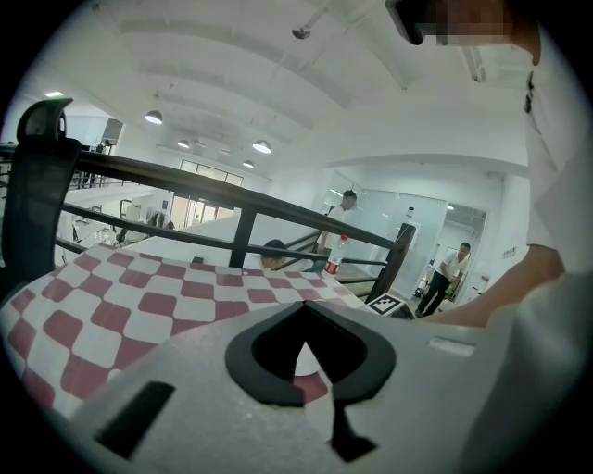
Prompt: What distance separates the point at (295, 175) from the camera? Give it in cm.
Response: 450.7

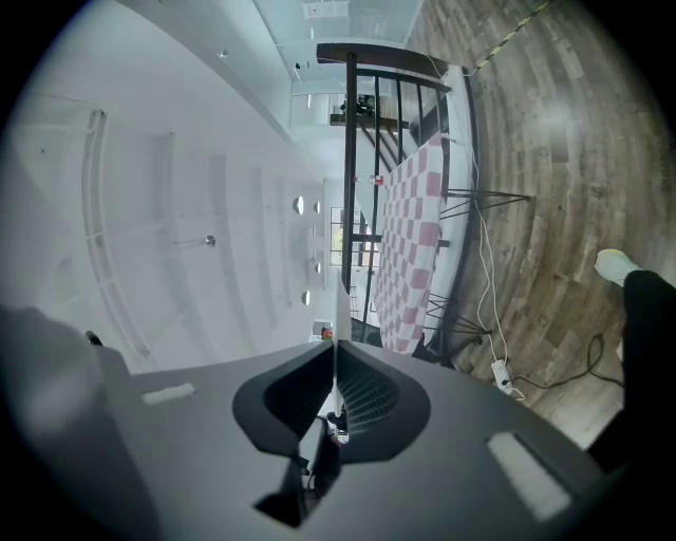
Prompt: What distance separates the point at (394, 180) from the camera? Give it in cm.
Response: 86.1

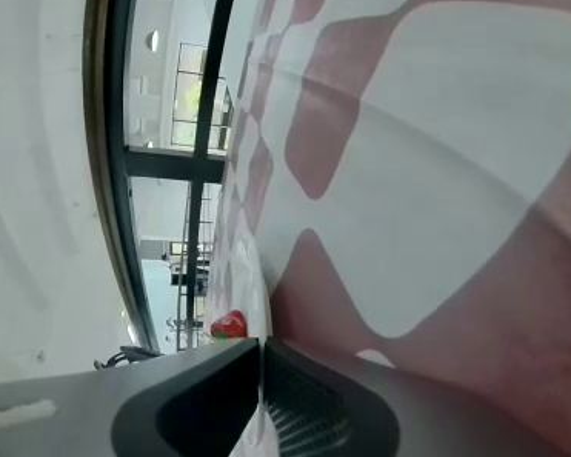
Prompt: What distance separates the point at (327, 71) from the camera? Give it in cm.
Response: 10.6

